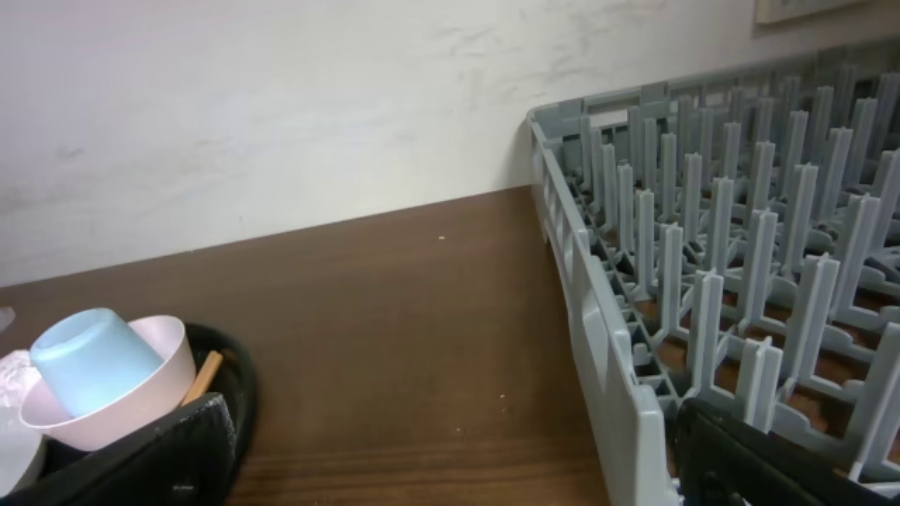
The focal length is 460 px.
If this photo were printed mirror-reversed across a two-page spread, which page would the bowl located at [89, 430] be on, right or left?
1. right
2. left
1. right
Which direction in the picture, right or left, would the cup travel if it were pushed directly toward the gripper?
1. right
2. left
1. right
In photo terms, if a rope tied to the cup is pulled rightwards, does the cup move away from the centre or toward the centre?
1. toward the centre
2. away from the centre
1. toward the centre
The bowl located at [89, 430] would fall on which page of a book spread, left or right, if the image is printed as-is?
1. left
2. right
1. left
